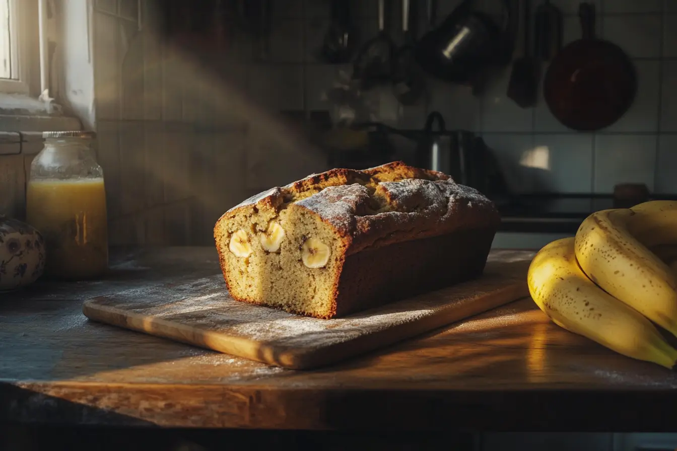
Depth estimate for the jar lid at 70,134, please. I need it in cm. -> 96.1
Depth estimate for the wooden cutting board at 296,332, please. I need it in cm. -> 78.6
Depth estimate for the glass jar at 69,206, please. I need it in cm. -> 97.3
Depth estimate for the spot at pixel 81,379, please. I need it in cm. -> 71.3
